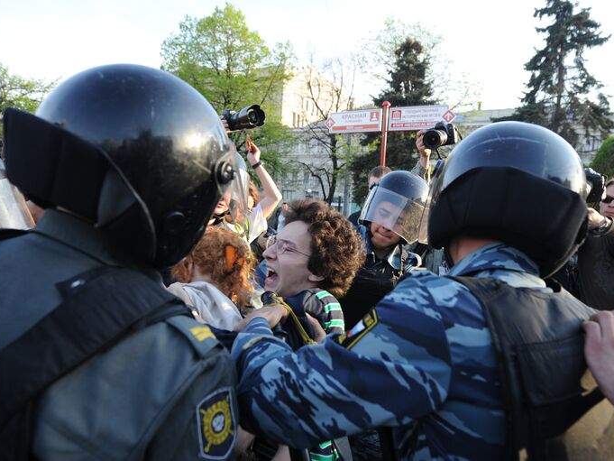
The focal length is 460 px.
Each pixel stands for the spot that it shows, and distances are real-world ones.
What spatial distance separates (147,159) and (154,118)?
0.10 metres

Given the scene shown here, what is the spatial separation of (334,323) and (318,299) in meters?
0.14

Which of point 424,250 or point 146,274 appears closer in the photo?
point 146,274

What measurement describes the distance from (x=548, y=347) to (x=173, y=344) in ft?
3.08

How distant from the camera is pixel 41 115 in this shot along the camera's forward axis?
108cm

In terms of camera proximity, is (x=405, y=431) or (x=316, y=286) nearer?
(x=405, y=431)

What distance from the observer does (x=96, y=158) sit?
1034 millimetres

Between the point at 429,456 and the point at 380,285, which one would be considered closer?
the point at 429,456

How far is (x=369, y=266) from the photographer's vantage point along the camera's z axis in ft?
13.3

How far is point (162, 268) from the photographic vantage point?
1.25 metres

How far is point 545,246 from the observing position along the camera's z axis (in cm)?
137

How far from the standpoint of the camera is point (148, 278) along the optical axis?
3.64 feet

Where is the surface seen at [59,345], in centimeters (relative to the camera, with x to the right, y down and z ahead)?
(-46, 21, 87)

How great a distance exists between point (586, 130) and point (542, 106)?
3316 millimetres

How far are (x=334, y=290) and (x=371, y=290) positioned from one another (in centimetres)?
113

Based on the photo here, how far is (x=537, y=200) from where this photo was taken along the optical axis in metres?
1.34

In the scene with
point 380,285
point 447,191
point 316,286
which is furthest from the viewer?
point 380,285

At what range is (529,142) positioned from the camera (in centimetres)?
146

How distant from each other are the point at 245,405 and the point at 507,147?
1107 mm

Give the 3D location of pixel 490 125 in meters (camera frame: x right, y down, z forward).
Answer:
(0.64, -0.36, 1.58)

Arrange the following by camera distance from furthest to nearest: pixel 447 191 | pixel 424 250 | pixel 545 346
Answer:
1. pixel 424 250
2. pixel 447 191
3. pixel 545 346

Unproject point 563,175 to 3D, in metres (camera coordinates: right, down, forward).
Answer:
(0.81, -0.17, 1.44)

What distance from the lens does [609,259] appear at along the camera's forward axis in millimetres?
4213
